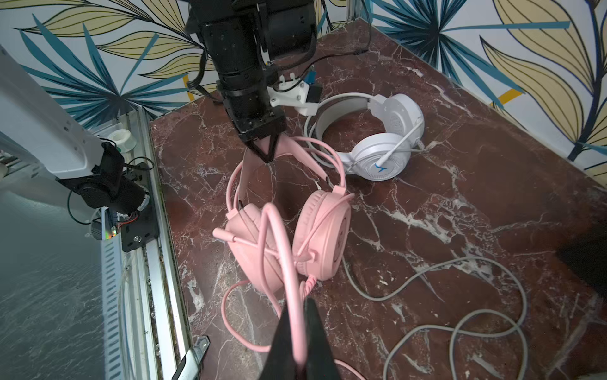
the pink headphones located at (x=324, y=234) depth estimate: 23 centimeters.
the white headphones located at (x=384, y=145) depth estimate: 34 centimeters.
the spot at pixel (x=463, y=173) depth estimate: 40 centimeters.
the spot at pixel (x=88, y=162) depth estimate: 32 centimeters.
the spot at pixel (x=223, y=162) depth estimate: 50 centimeters.
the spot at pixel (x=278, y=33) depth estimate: 23 centimeters.
